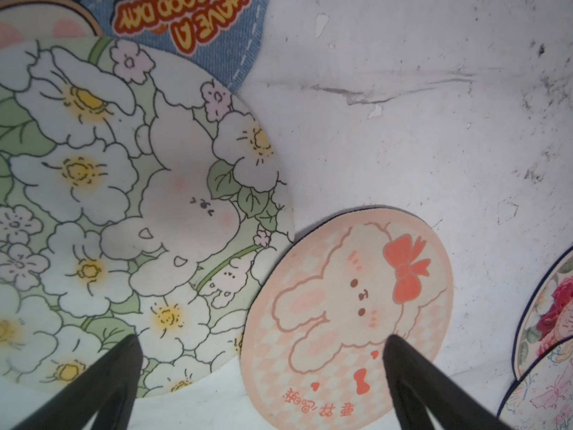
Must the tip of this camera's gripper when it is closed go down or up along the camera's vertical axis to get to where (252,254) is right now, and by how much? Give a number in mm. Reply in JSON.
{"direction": "up", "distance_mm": 27}

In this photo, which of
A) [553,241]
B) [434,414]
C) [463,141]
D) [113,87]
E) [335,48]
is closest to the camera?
[434,414]

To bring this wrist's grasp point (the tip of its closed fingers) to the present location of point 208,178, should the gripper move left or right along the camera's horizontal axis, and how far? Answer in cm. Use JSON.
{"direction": "left", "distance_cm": 3.4}

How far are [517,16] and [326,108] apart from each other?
0.478 feet

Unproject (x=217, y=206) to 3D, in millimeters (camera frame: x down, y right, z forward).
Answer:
(-4, -38, 129)

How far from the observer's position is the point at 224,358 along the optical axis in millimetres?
152

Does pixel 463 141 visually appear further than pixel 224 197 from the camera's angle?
Yes

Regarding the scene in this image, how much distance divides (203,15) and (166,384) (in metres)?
0.188

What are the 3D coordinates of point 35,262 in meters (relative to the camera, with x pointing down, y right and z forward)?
(0.021, -0.120, 0.106)

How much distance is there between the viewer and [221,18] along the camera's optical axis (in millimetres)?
107

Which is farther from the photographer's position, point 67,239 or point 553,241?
point 553,241

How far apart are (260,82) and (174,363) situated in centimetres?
15.8

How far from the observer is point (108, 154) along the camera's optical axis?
105 mm

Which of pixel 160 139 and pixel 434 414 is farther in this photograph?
pixel 160 139

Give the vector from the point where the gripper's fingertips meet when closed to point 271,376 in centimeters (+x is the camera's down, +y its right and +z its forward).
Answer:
(5.5, -0.3, 7.3)

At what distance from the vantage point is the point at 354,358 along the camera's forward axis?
191mm

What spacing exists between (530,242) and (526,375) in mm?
155

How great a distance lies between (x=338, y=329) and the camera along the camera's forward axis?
0.179 metres

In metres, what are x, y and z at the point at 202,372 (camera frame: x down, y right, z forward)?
(0.093, -0.054, 0.149)

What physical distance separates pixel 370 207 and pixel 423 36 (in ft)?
0.323

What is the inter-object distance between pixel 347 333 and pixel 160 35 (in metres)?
0.203

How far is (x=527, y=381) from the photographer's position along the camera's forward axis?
287 mm

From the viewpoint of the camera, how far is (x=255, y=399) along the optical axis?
0.169 metres

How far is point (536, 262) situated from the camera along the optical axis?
241 millimetres

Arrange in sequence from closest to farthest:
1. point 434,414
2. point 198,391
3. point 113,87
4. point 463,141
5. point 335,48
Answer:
1. point 434,414
2. point 113,87
3. point 335,48
4. point 198,391
5. point 463,141

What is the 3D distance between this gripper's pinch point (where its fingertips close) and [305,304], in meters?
0.071

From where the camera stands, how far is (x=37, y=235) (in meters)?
0.103
